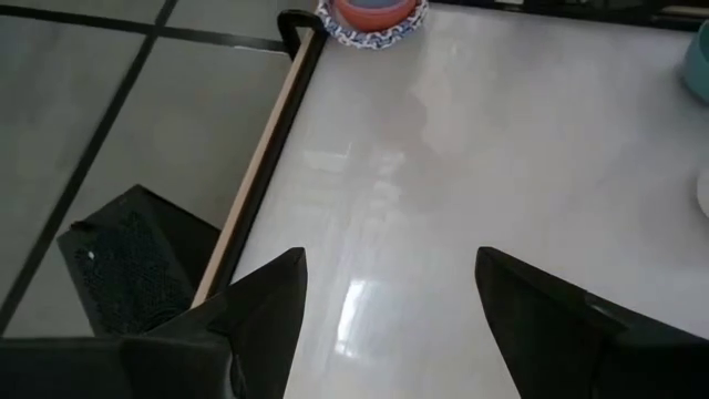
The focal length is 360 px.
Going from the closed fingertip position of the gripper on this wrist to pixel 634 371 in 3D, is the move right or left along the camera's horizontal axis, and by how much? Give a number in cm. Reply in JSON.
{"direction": "right", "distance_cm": 3.1}

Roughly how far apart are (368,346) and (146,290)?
664 millimetres

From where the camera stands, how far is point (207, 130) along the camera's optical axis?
170.6 cm

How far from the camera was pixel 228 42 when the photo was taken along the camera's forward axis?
1.894 m

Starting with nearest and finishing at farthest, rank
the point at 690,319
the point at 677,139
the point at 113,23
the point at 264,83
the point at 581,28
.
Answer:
1. the point at 690,319
2. the point at 677,139
3. the point at 581,28
4. the point at 264,83
5. the point at 113,23

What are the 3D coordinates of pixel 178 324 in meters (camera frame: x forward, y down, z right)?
(0.063, 0.021, -0.032)

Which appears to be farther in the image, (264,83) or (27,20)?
(27,20)

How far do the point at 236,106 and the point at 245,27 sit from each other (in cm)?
52.0

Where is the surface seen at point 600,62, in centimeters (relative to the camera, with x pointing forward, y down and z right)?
(58.0, -22.9, 39.8)

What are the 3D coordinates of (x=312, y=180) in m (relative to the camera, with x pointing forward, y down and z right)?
(0.570, -0.036, -0.071)

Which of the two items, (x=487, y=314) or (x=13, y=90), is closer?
(x=487, y=314)

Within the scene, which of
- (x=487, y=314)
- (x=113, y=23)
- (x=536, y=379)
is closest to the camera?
(x=536, y=379)

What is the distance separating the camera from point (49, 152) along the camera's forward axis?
5.888 ft

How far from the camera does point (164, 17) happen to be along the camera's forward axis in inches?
80.01

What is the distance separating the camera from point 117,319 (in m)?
0.868

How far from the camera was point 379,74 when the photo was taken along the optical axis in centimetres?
62.9

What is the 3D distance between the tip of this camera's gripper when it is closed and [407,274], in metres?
0.402

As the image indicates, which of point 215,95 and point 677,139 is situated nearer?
point 677,139

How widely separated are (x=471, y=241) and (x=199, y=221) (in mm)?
954

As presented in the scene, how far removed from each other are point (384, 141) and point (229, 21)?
1798 mm

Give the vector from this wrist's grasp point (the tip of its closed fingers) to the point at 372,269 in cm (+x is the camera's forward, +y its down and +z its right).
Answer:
(39.9, 7.6, 1.1)

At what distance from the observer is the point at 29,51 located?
81.39 inches

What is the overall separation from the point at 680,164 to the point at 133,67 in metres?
2.295

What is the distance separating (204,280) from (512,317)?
0.531 m

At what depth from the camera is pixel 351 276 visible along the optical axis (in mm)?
508

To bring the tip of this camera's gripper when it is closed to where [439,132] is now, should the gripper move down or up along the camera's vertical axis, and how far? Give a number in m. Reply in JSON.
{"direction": "up", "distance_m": 0.131}

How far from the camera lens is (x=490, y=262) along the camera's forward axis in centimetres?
9.6
